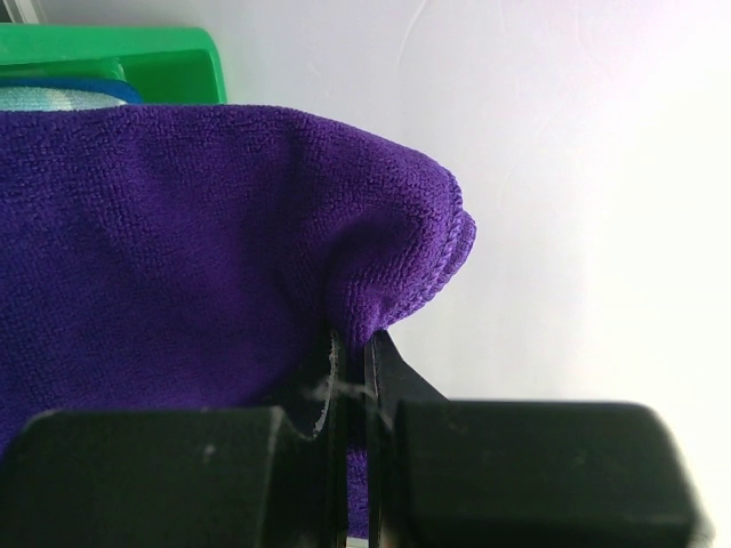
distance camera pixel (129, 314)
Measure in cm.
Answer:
13.9 centimeters.
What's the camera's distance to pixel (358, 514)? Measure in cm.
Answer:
10.6 centimeters.
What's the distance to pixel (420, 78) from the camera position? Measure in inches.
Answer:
10.5 inches.
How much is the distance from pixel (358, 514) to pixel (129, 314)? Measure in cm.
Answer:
9.1 centimeters.
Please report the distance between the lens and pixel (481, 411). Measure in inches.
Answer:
1.3 inches.
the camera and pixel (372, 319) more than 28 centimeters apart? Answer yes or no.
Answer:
No.
